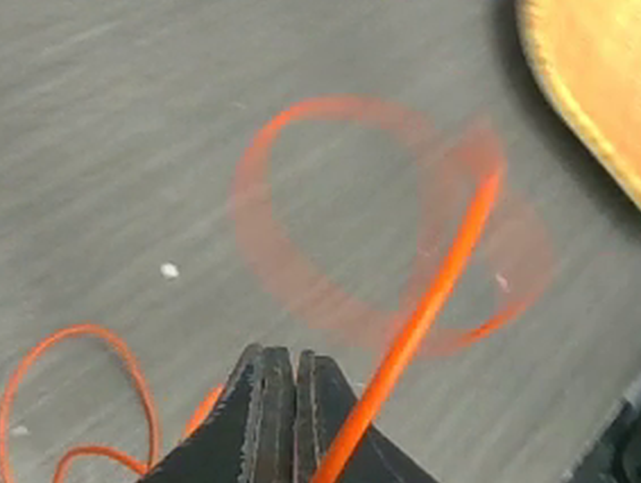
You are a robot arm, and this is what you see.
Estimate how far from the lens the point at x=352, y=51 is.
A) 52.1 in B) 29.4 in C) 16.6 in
C) 16.6 in

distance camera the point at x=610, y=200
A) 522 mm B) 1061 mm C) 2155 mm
A) 522 mm

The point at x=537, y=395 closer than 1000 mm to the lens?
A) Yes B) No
A) Yes

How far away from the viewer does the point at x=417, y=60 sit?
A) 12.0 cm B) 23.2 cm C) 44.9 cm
C) 44.9 cm

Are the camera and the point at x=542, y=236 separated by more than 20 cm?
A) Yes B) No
A) Yes

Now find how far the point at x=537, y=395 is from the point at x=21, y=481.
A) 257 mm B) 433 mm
A) 257 mm

